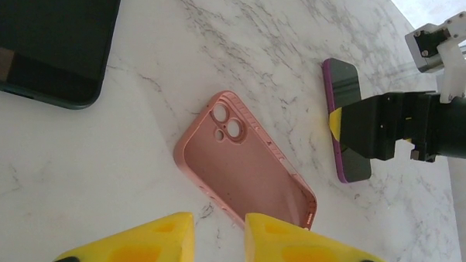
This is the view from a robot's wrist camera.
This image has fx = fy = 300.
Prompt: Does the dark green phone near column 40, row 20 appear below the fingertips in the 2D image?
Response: No

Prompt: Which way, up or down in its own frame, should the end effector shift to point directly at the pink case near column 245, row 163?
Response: down

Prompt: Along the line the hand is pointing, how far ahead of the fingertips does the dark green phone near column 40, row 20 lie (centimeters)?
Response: 9.5

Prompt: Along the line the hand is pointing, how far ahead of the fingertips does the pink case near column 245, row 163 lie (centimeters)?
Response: 13.4

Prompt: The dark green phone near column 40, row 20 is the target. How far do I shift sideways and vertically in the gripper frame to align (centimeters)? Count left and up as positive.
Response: (9.4, 4.8)

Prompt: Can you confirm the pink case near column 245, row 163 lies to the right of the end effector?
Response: Yes

